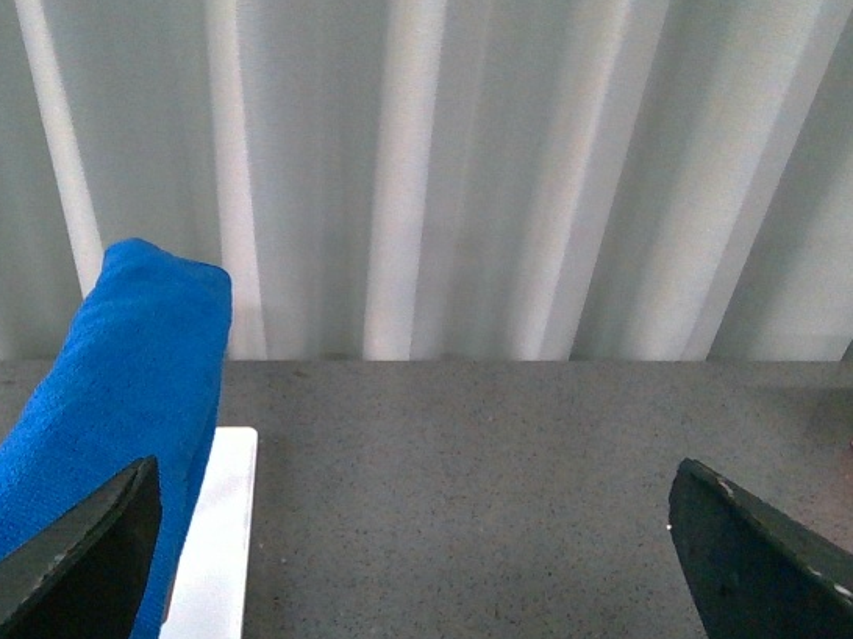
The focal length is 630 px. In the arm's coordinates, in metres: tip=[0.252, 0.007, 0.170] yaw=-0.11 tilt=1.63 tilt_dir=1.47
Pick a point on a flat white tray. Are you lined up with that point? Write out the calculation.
Flat white tray: at (210, 580)
Going straight down, the gripper lands: below the image
Error right in the image ≈ -0.097 m
Error up in the image ≈ 0.223 m
Image right, in the arm's axes = (cos(yaw), sin(yaw)) = (cos(-0.11), sin(-0.11)) = (0.994, -0.110)
Image up, in the arm's axes = (-sin(yaw), cos(yaw)) = (0.110, 0.994)
Move = error right · image right + error up · image up = -0.097 · (0.994, -0.110) + 0.223 · (0.110, 0.994) = (-0.072, 0.232) m
Target = tip + move = (0.252, 0.007) + (-0.072, 0.232) = (0.180, 0.239) m
Distance to move = √((-0.072)² + 0.232²) = 0.243 m
Lined up (within 0.02 m)? 0.243 ≥ 0.02, so no
